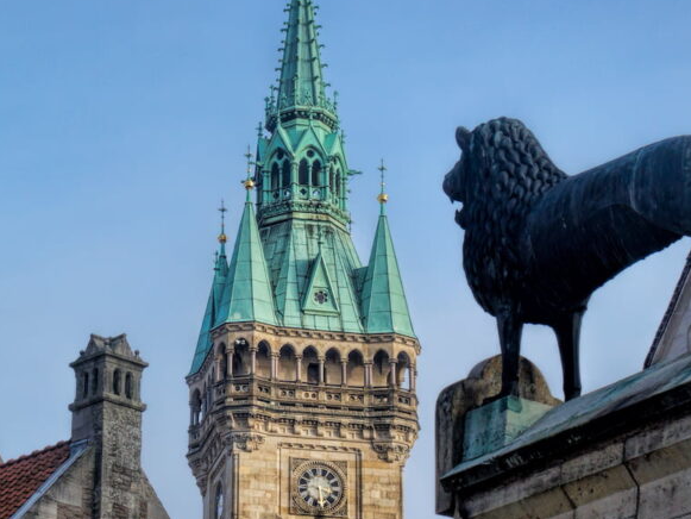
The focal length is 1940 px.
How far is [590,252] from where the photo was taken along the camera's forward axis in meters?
12.2

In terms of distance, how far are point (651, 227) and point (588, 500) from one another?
167cm

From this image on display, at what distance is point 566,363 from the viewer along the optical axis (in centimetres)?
1278

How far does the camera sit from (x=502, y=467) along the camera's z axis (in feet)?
38.9

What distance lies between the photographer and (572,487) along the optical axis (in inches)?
450

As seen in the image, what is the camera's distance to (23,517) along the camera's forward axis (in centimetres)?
2959

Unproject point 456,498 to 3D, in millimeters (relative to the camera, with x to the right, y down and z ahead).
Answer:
(700, 1516, 12395)

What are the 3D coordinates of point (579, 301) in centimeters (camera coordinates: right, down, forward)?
(150, 27, 1261)

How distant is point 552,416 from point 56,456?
2019 cm

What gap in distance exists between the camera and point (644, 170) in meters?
11.7

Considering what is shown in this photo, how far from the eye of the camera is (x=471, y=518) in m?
12.1

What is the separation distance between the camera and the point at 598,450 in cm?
1128

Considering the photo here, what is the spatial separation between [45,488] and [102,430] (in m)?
1.68

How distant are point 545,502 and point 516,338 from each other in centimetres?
143

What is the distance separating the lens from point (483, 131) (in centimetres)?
1315

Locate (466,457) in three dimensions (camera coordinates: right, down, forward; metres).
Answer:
(0.78, 1.28, 12.59)

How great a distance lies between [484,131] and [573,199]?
1.16 meters

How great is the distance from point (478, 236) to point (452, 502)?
1.78 m
